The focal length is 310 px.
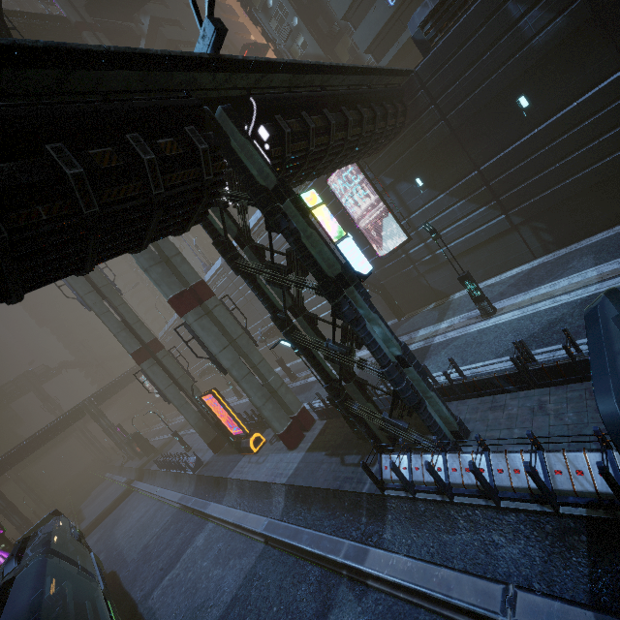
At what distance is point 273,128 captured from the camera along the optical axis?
8.72 metres

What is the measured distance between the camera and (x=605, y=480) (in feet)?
18.1

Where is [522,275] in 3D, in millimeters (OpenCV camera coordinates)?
(11393, -1843, 16609)

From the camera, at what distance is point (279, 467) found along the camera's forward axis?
16016 mm

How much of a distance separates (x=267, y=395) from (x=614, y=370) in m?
15.1

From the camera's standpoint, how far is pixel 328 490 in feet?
39.6

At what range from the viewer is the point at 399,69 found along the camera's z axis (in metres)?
14.5

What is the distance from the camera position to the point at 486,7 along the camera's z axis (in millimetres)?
13320

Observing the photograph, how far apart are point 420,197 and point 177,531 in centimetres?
2613

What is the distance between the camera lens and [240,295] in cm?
3388

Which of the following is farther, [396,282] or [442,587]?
[396,282]

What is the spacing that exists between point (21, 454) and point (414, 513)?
54.8 metres

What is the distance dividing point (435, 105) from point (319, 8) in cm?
2012

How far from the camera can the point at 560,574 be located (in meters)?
6.32

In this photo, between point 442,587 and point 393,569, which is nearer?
point 442,587

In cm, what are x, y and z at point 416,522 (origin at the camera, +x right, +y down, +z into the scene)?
(311, 623, 908)

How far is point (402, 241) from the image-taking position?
20.7 meters

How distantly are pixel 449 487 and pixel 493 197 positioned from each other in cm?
1505

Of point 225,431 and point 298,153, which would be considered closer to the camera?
point 298,153

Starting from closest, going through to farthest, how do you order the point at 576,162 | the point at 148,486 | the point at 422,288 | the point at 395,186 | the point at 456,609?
1. the point at 456,609
2. the point at 576,162
3. the point at 395,186
4. the point at 422,288
5. the point at 148,486

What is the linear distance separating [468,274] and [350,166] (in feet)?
34.4

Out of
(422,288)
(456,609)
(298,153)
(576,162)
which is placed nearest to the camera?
(456,609)

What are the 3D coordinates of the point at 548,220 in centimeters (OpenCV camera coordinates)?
(1236, -464, 1605)
